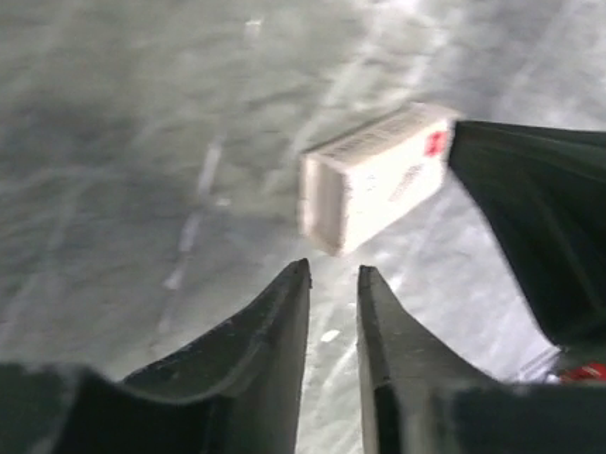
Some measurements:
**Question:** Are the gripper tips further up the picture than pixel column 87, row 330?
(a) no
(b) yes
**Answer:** (b) yes

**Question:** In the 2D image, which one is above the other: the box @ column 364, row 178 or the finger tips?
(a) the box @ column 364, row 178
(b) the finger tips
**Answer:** (a) the box @ column 364, row 178

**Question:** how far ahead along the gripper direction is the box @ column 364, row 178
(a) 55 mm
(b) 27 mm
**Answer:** (b) 27 mm

